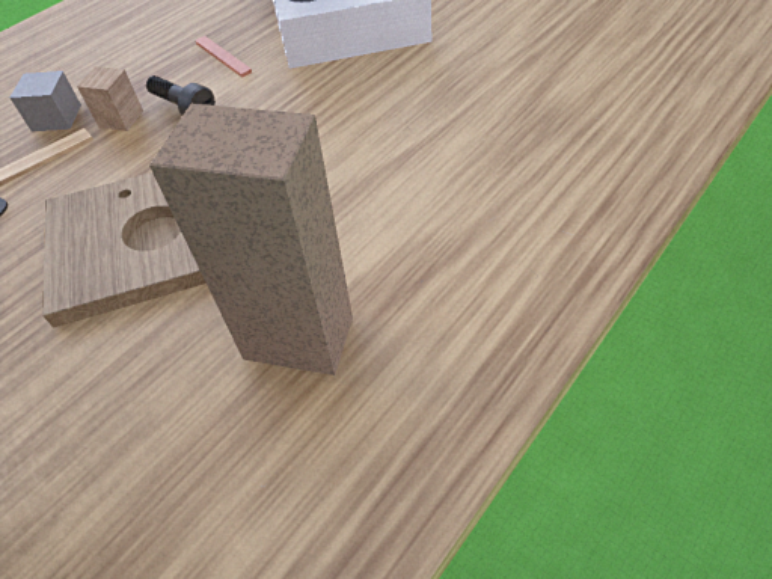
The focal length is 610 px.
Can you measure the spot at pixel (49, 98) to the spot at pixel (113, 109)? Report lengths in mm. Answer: 53 mm.
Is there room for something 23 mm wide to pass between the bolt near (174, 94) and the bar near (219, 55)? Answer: Yes.
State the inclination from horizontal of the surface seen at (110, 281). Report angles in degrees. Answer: 0°.
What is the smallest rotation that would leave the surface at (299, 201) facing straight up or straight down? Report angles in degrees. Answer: 90°.
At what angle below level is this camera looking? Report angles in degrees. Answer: 52°.
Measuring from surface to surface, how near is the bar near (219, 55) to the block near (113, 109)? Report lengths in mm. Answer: 87 mm.
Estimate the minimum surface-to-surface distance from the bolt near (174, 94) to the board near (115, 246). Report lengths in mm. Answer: 57 mm.
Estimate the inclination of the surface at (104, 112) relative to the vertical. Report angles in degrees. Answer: 0°.
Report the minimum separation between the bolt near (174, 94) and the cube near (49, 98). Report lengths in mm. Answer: 65 mm.
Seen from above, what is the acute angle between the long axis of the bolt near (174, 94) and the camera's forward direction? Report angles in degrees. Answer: 51°.
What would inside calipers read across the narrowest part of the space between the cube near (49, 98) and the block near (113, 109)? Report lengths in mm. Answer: 25 mm.
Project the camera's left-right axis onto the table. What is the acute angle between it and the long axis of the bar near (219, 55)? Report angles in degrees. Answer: 49°.
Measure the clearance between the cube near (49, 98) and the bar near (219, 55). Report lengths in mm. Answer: 123 mm.
